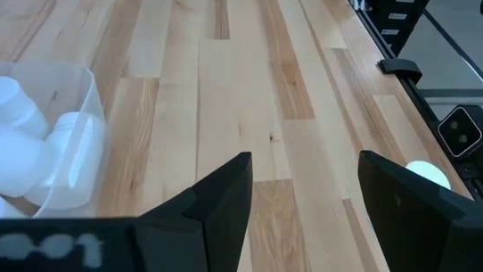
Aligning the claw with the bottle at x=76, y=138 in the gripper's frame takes 15.9 centimetres to the left and 3.1 centimetres down.
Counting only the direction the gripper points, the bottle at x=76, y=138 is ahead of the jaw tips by 9.1 centimetres.
